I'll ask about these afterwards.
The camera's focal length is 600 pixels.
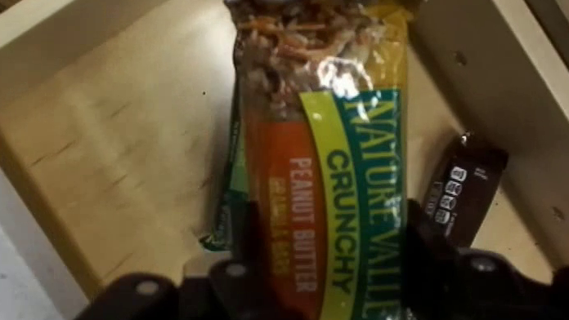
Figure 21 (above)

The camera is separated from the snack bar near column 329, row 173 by fifteen centimetres.
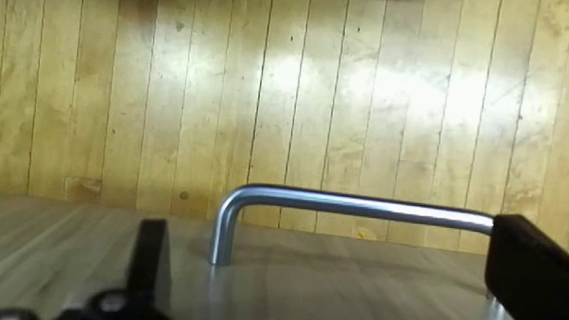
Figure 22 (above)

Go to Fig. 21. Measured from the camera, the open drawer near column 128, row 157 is thirty-five centimetres away.
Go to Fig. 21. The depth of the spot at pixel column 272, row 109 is fifteen centimetres.
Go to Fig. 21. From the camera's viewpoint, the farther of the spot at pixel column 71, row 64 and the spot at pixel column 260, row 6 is the spot at pixel column 71, row 64.
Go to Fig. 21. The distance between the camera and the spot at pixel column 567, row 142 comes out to twenty-nine centimetres.
